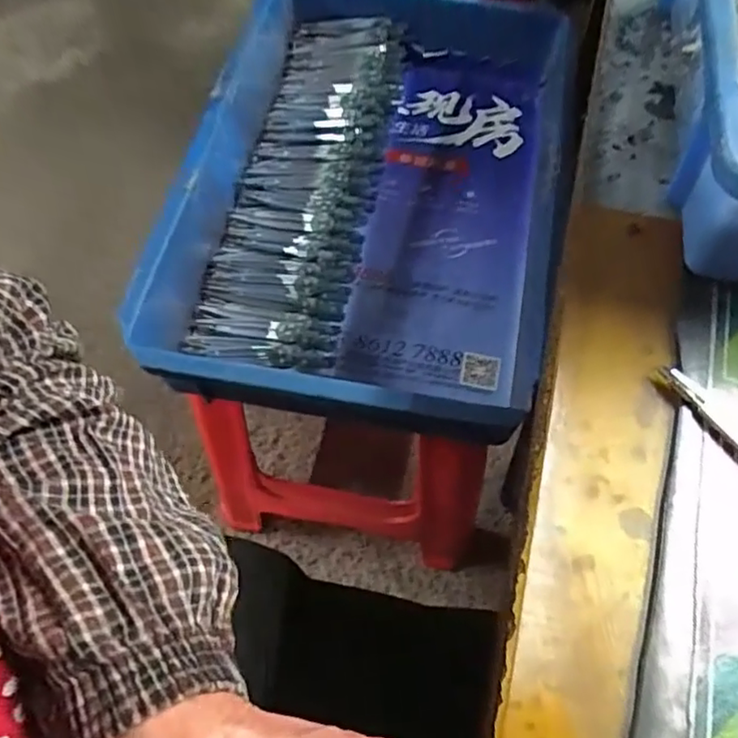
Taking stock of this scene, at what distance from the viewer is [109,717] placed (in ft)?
0.599

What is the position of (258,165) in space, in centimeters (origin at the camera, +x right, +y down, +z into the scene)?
(-9.5, -17.7, 56.6)

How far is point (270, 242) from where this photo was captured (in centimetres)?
51.7

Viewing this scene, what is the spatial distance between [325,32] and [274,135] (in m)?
0.137

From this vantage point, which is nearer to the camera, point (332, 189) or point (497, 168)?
point (332, 189)

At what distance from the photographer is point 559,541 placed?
253 millimetres

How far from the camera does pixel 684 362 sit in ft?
0.948

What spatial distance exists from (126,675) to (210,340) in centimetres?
31.6

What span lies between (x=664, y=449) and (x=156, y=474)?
23.0 centimetres

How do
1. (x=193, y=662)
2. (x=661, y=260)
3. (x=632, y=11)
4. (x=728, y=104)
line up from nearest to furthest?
1. (x=193, y=662)
2. (x=728, y=104)
3. (x=661, y=260)
4. (x=632, y=11)

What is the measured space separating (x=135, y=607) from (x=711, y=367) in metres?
0.264

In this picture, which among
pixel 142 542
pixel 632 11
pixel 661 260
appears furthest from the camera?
pixel 632 11

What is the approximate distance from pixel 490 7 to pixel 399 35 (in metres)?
0.087

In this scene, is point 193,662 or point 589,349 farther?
point 589,349

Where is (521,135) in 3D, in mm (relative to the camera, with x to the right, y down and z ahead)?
(145, -220, 601)

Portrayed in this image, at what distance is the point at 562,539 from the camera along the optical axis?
0.254m

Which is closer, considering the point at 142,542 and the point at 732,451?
the point at 142,542

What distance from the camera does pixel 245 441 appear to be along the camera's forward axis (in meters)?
0.723

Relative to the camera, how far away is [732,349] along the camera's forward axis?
294 mm

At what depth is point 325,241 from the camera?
0.496 metres

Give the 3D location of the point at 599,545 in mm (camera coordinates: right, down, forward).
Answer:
(96, 74, 254)

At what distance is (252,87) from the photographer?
64.7cm

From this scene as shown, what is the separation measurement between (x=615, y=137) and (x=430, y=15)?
0.307 meters
